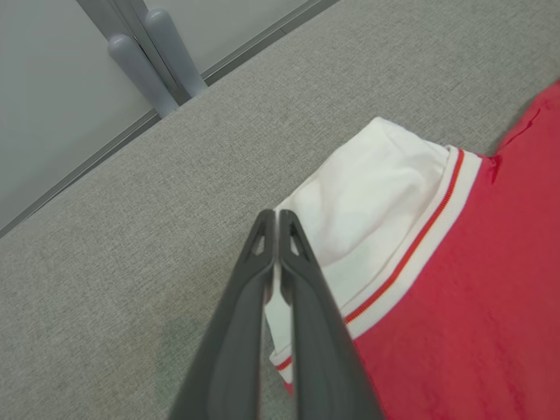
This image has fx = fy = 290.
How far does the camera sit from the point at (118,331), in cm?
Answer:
16.3 cm
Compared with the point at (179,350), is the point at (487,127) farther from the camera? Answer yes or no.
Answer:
Yes
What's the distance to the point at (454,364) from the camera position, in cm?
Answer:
14.9 cm
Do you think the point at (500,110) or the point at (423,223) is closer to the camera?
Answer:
The point at (423,223)
